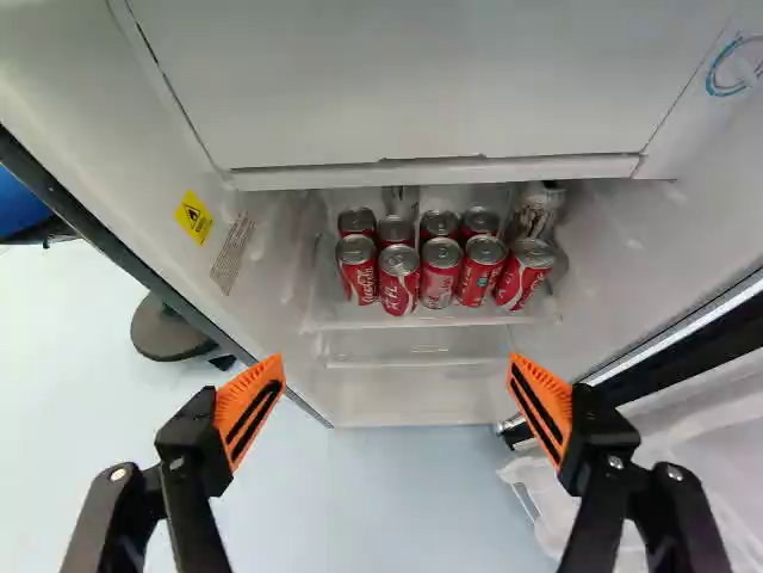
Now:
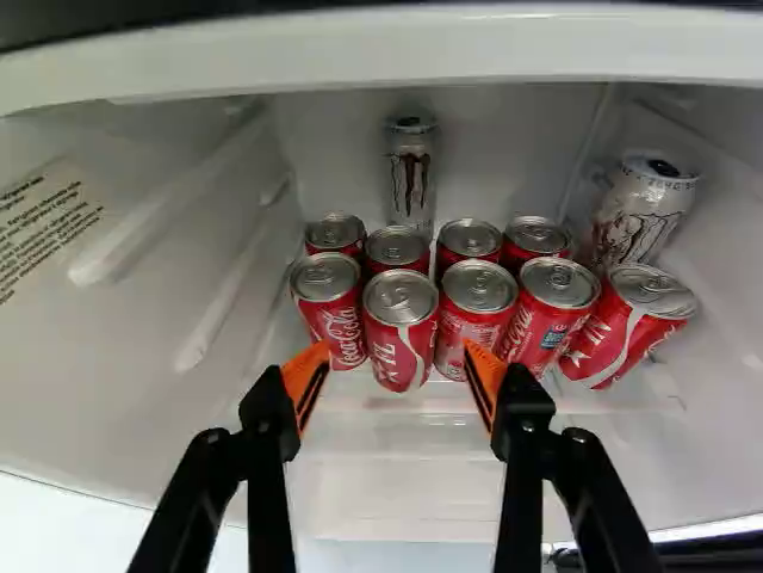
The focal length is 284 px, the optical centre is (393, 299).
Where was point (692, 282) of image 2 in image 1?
[565, 246]
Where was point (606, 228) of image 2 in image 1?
[518, 215]
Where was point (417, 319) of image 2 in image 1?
[408, 272]
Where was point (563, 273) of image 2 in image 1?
[488, 245]
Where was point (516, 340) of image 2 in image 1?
[465, 283]
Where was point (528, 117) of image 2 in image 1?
hidden
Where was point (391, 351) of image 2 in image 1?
[394, 290]
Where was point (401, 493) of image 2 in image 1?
[399, 396]
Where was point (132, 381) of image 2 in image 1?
[270, 307]
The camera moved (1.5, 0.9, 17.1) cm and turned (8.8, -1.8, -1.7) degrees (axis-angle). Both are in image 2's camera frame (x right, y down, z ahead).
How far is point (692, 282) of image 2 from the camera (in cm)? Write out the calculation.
Match in image 1: (565, 246)
Lens distortion: small
Corrected for the turn = (565, 246) rotated by (-8.8, 1.8, 1.7) degrees = (576, 295)
Disparity in x = 576 − 692 = -116 px
Pixels from centre = 576 − 393 = 183 px
Depth = (focal length × move right − pixels from centre × move ahead) ÷ disparity = (284 × 1.5 − 183 × 17.1) ÷ (-116) = (426 − 3129.3) ÷ (-116) = -2703.3 ÷ (-116) = 23.3 cm
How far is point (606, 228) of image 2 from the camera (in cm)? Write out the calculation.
Match in image 1: (518, 215)
Lens distortion: small
Corrected for the turn = (518, 215) rotated by (-8.8, 1.8, 1.7) degrees = (526, 264)
Disparity in x = 526 − 606 = -80 px
Pixels from centre = 526 − 393 = 133 px
Depth = (focal length × move right − pixels from centre × move ahead) ÷ disparity = (284 × 1.5 − 133 × 17.1) ÷ (-80) = (426 − 2274.3) ÷ (-80) = -1848.3 ÷ (-80) = 23.1 cm
